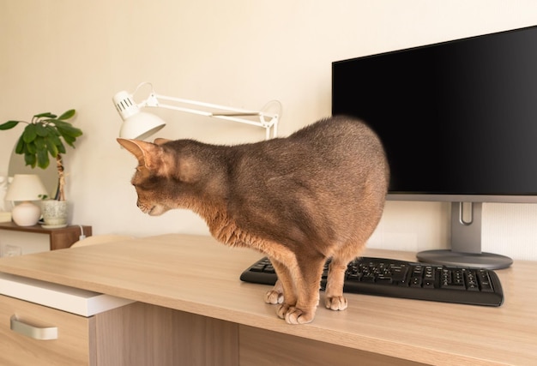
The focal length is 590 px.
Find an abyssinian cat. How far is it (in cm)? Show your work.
Position in the image: (277, 201)
Edge pixels: (117, 140), (377, 222)
Apparent size = √((377 − 117)² + (222 − 140)²) = 273 px
True size ≈ 42.7 cm
Distance = focal length × true size / apparent size = 590 × 42.7 / 273 = 92.3 cm
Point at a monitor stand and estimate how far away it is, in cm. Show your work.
Position in the image: (465, 242)
Edge pixels: (451, 203), (478, 267)
Apparent size = √((478 − 451)² + (267 − 203)²) = 69 px
True size ≈ 14.2 cm
Distance = focal length × true size / apparent size = 590 × 14.2 / 69 = 121.4 cm
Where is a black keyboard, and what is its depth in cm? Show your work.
Position in the image: (405, 280)
Edge pixels: (245, 270), (500, 288)
Apparent size = √((500 − 245)² + (288 − 270)²) = 256 px
True size ≈ 42.6 cm
Distance = focal length × true size / apparent size = 590 × 42.6 / 256 = 98.2 cm
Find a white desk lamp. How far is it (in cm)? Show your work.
Position in the image: (155, 123)
Edge pixels: (117, 111), (277, 118)
Apparent size = √((277 − 117)² + (118 − 111)²) = 160 px
True size ≈ 37.9 cm
Distance = focal length × true size / apparent size = 590 × 37.9 / 160 = 139.8 cm
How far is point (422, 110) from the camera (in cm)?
120.3
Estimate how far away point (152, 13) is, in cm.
178.4
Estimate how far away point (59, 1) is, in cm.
209.5
